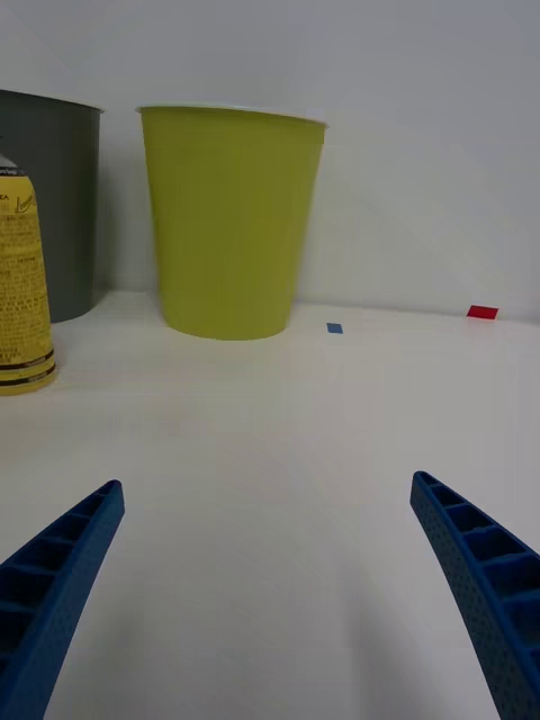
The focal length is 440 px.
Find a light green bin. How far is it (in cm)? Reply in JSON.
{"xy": [231, 224], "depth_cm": 44.4}
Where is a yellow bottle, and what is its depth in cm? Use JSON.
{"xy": [24, 291], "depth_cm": 32.7}
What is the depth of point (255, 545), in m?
0.235
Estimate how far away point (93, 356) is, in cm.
43.3
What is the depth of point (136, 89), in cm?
55.1
